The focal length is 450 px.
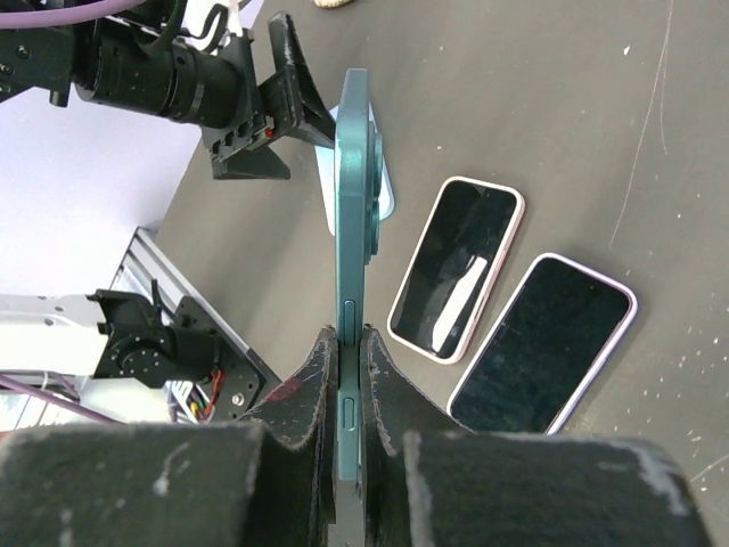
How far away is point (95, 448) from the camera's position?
1.31 inches

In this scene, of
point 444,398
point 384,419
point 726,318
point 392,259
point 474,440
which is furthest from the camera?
point 392,259

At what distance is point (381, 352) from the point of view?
118 mm

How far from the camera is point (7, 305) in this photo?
0.373m

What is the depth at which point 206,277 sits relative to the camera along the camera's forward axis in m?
0.594

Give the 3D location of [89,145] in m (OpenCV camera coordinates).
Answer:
(-0.390, -0.187, 0.627)

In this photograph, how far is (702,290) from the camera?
0.278 metres

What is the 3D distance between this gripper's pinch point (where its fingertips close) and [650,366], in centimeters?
23.7

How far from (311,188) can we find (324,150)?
4.4cm

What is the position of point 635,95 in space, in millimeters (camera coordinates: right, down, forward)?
(199, -134, 324)

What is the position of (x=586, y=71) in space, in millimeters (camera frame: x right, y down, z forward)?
(175, -163, 348)

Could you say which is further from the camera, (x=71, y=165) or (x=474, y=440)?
(x=71, y=165)

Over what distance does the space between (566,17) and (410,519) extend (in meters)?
0.440

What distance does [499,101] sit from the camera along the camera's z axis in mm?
388

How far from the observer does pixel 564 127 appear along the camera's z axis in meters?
0.350

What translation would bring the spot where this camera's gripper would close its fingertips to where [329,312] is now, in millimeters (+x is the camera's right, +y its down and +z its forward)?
(-31, 16, 307)

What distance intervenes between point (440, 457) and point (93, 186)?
763 mm

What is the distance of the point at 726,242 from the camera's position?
27.6 centimetres

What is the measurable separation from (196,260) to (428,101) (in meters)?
0.378

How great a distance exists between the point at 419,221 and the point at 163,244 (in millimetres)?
448

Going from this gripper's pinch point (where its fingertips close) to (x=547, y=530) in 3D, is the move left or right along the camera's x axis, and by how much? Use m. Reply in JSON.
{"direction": "right", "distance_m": 0.016}

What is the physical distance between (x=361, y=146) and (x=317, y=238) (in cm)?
39.1

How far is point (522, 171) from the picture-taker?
14.31 inches

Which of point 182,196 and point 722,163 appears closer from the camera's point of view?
point 722,163

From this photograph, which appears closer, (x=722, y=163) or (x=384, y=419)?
(x=384, y=419)

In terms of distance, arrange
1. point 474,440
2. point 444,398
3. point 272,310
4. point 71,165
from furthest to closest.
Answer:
point 71,165, point 272,310, point 444,398, point 474,440

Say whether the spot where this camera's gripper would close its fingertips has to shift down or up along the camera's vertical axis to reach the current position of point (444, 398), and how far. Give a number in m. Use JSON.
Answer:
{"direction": "down", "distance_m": 0.079}
